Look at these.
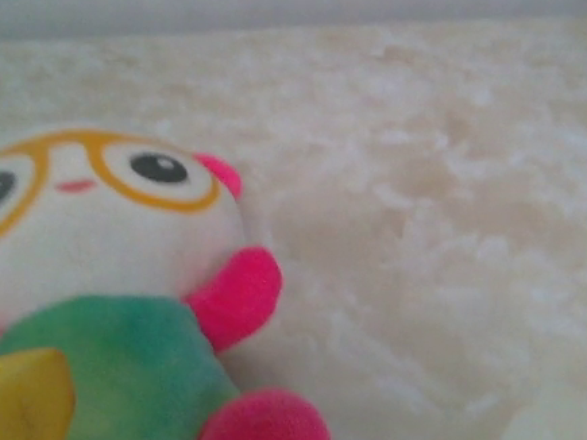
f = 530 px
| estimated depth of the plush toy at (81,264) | 18.1 cm |
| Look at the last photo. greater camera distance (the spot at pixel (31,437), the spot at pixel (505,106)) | The spot at pixel (505,106) |
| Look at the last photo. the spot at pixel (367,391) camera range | 21.9 cm |
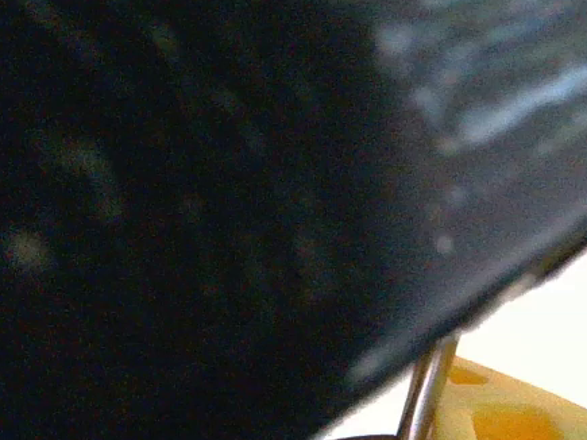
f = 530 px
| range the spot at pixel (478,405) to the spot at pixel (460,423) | 0.5 cm |
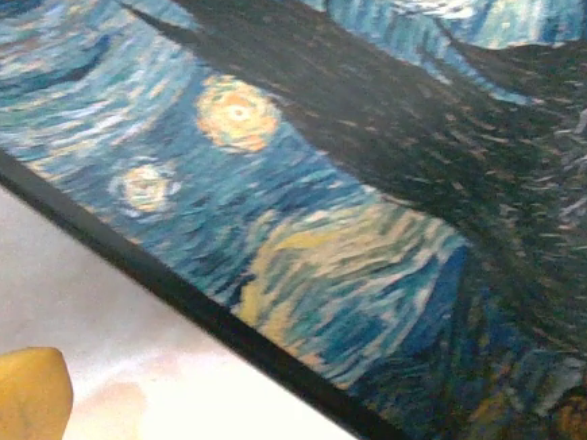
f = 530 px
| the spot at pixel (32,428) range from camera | 8.9 cm |
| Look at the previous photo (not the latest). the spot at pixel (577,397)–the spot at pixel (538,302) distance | 3.3 cm |
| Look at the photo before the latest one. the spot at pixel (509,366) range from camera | 13.9 cm |
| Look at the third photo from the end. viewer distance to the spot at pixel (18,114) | 37.2 cm |
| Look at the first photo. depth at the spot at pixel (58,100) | 38.1 cm |
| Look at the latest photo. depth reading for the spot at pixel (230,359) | 17.5 cm |
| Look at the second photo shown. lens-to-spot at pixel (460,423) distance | 6.9 cm |
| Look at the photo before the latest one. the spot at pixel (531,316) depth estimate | 14.2 cm |
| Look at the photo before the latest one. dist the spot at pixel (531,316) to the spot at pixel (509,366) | 1.5 cm |
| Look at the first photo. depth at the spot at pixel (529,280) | 25.2 cm |
